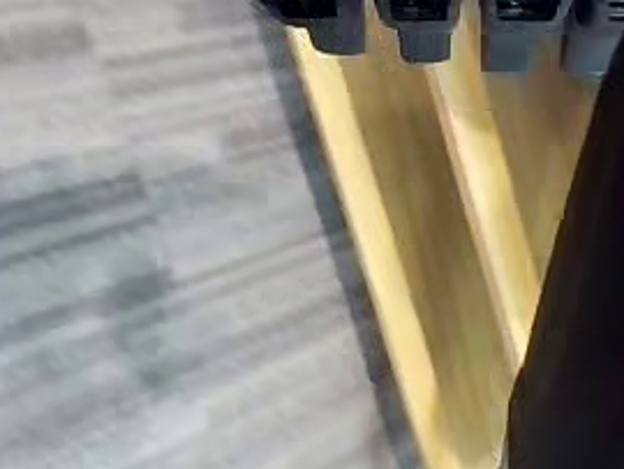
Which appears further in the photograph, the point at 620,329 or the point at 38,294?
the point at 38,294

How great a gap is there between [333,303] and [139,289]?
17.9 centimetres

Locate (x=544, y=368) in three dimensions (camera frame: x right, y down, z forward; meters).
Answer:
(0.022, 0.013, 0.066)

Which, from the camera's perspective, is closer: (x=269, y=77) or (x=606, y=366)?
(x=606, y=366)

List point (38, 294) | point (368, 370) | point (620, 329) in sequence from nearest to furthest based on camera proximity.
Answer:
point (620, 329), point (38, 294), point (368, 370)

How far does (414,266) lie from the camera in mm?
611

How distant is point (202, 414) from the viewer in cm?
67.2

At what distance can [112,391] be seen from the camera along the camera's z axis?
2.107 feet

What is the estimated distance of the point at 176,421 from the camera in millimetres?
664

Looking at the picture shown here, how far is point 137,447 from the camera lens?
2.141 feet

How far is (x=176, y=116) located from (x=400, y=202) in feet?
0.697

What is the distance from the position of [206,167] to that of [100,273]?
120 mm

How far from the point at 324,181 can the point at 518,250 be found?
0.313 metres

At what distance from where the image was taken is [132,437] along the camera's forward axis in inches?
25.60

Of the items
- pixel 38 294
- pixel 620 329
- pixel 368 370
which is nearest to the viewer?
pixel 620 329

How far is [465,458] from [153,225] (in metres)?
0.343

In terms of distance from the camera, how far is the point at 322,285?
70.9 cm

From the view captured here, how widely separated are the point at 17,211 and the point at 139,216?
87 mm

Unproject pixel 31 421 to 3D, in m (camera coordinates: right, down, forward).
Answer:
(-0.206, 0.139, 0.620)

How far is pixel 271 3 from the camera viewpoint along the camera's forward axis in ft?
0.355

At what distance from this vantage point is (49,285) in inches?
24.35

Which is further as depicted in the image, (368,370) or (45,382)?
(368,370)

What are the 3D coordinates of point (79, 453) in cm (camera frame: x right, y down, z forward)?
(-17.5, 17.0, 63.6)
